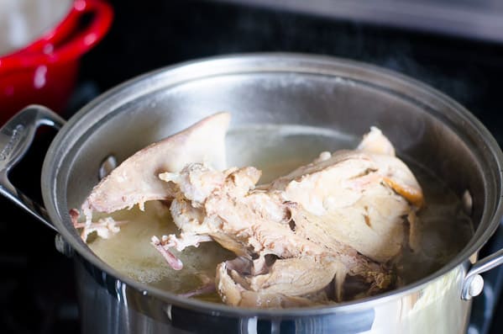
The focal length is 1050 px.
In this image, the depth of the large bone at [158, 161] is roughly 58.8 centimeters.
